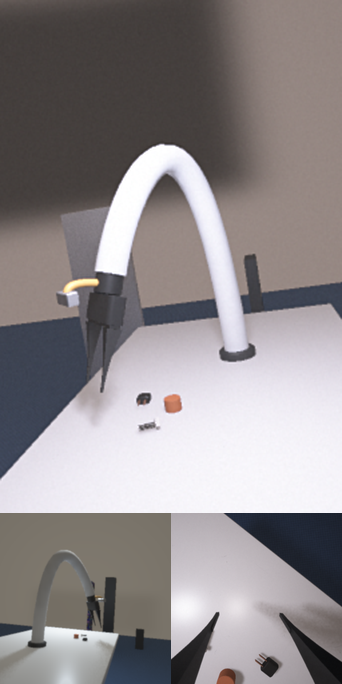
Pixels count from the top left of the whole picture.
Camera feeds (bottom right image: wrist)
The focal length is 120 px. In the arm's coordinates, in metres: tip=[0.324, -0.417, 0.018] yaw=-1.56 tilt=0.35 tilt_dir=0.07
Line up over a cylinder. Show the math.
Cylinder: pixel (226, 677)
Where the gripper would land: (247, 608)
Gap right in the picture ≈ -0.036 m
Gap up in the picture ≈ -0.121 m
Picture right, in the arm's axes = (cos(yaw), sin(yaw)) = (cos(-1.56), sin(-1.56)) = (0.011, -1.000)
Picture up, in the arm's axes = (-sin(yaw), cos(yaw)) = (1.000, 0.011)
Move = gap right × picture right + gap up × picture up = -0.036 × (0.011, -1.000) + (-0.121) × (1.000, 0.011) = (-0.121, 0.035) m
Goal = tip + move = (0.324, -0.417) + (-0.121, 0.035) = (0.203, -0.382) m
Distance to move = √((-0.121)² + 0.035²) = 0.126 m
Already lined up (within 0.02 m)? 0.126 ≥ 0.02, so no
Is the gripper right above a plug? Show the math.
Plug: pixel (268, 666)
Where the gripper would land: (247, 608)
Gap right in the picture ≈ 0.040 m
Gap up in the picture ≈ -0.103 m
Picture right, in the arm's axes = (cos(yaw), sin(yaw)) = (cos(-1.56), sin(-1.56)) = (0.011, -1.000)
Picture up, in the arm's axes = (-sin(yaw), cos(yaw)) = (1.000, 0.011)
Move = gap right × picture right + gap up × picture up = 0.040 × (0.011, -1.000) + (-0.103) × (1.000, 0.011) = (-0.103, -0.041) m
Goal = tip + move = (0.324, -0.417) + (-0.103, -0.041) = (0.221, -0.458) m
Distance to move = √((-0.103)² + (-0.041)²) = 0.111 m
Lined up (within 0.02 m)? 0.111 ≥ 0.02, so no
